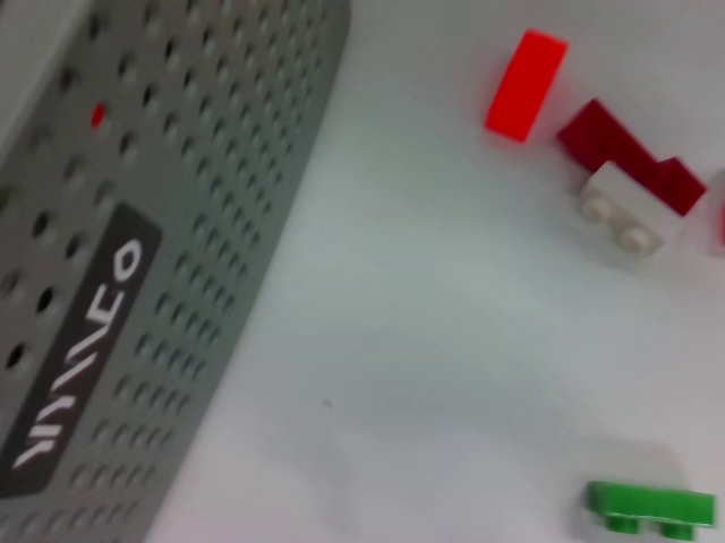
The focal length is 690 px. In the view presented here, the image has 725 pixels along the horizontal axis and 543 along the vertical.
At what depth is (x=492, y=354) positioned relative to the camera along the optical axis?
0.755ft

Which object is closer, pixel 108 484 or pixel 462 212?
pixel 108 484

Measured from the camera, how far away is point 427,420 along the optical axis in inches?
8.88

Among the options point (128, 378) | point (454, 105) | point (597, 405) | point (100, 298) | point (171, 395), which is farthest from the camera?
point (454, 105)

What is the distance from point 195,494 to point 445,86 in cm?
16.9

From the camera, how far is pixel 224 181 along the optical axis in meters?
0.169

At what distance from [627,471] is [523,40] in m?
0.147

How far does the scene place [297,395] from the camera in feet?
0.756

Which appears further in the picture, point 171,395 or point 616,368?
point 616,368

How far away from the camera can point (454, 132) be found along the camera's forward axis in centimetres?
25.3

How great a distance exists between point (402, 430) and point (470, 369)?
30 millimetres

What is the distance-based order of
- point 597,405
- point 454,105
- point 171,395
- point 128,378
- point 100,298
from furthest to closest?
point 454,105 → point 597,405 → point 171,395 → point 128,378 → point 100,298

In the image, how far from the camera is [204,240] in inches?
6.64

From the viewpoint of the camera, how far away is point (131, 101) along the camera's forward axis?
0.120 m

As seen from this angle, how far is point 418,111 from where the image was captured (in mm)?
256

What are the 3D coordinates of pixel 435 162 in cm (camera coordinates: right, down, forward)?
(2.9, -4.1, 25.0)

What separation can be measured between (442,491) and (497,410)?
0.032 meters

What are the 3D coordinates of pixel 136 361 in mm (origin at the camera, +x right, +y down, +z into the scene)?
(-49, 19, 154)

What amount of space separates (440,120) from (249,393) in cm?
12.0

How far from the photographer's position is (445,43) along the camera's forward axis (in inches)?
10.36

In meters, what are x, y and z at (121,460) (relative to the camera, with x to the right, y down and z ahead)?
(-0.056, 0.044, 0.166)

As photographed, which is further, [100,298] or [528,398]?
[528,398]

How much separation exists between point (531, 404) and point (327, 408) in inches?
2.62
